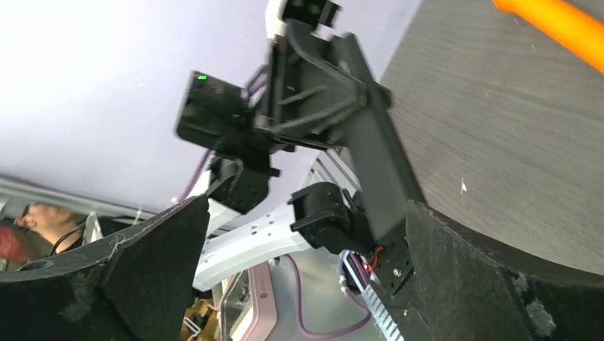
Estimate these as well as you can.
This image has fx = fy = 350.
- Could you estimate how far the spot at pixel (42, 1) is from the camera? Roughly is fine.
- ~561mm.
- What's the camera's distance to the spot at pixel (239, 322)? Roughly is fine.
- ~812mm.
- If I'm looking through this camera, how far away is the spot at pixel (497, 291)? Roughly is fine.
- ~76mm.
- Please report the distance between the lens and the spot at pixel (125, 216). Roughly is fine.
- ~749mm.
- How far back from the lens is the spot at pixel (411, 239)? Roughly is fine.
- ~140mm.
